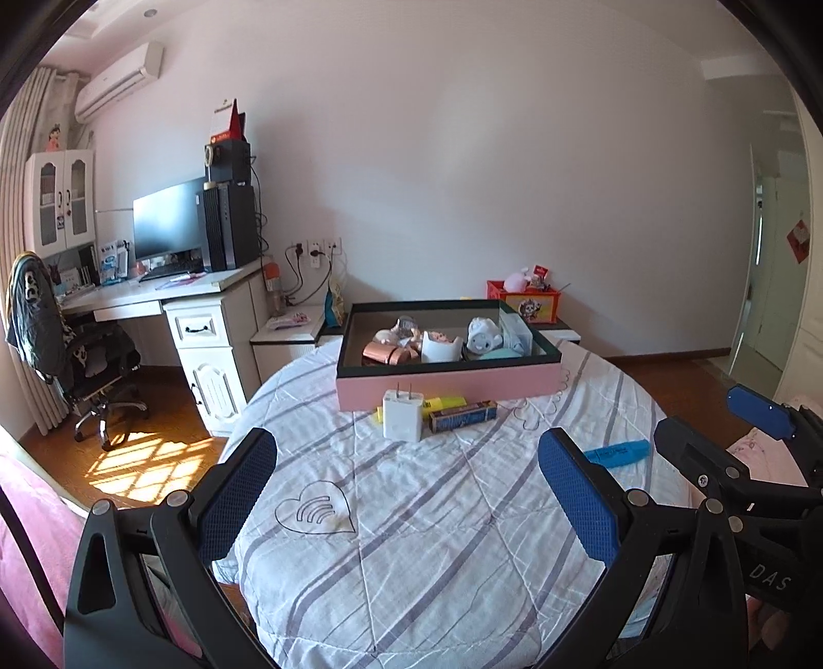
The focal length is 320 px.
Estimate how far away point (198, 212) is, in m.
1.053
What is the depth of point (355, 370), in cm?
35.4
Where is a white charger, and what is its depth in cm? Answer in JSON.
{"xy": [403, 416], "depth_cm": 31.3}
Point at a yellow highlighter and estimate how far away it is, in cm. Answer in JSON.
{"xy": [446, 403], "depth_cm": 36.0}
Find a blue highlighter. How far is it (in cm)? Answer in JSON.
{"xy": [618, 454], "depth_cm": 25.3}
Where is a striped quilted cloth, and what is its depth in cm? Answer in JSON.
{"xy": [412, 541], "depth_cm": 20.7}
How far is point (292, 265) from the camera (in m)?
1.492
